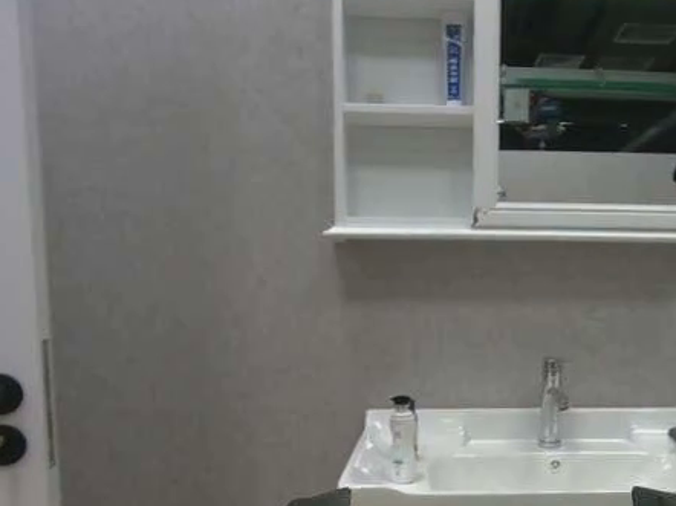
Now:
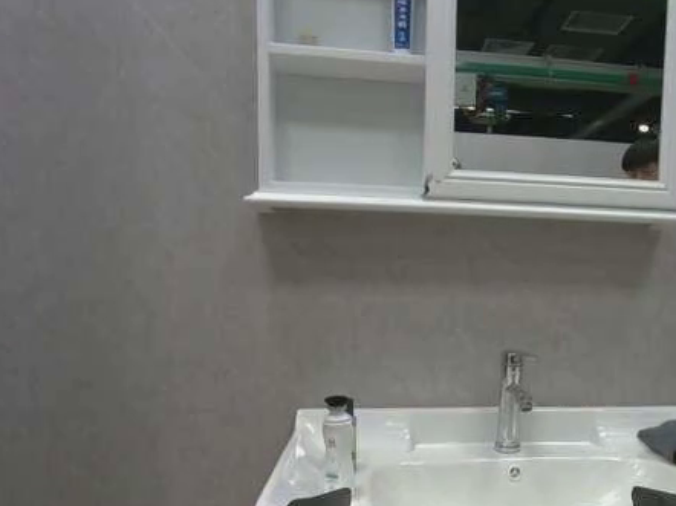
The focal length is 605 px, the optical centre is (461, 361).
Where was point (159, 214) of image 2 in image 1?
[253, 247]
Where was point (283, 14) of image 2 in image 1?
[354, 75]
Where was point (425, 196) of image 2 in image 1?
[474, 226]
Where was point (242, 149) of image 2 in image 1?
[320, 190]
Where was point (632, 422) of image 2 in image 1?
[663, 421]
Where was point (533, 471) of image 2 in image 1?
[571, 464]
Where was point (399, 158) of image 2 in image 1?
[452, 192]
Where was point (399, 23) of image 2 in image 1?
[451, 79]
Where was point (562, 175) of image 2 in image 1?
[594, 202]
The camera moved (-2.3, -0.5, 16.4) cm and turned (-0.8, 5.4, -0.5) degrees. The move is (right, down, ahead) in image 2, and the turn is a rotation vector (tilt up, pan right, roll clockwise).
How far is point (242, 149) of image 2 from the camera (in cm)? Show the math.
Same point in image 1: (320, 190)
Lens distortion: small
With the camera's turn undone = (320, 190) rotated by (0.8, -5.4, 0.5) degrees = (259, 175)
Disparity in y = 175 − 149 = 26 px
Pixels from centre = 175 − 361 = -186 px
Depth = (focal length × move down − pixels from centre × move ahead) / disparity = (605 × (-0.5) − (-186) × 16.4) / 26 = (-302.5 − (-3050.4)) / 26 = 2747.9 / 26 = 105.7 cm
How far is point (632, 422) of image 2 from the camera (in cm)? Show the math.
Same point in image 1: (663, 421)
Lens distortion: small
With the camera's turn undone = (663, 421) rotated by (0.8, -5.4, 0.5) degrees = (601, 412)
Disparity in x = 601 − 632 = -31 px
Pixels from centre = 601 − 461 = 140 px
Depth = (focal length × move right − pixels from centre × move ahead) / disparity = (605 × (-2.3) − 140 × 16.4) / (-31) = (-1391.5 − 2296) / (-31) = -3687.5 / (-31) = 119.0 cm
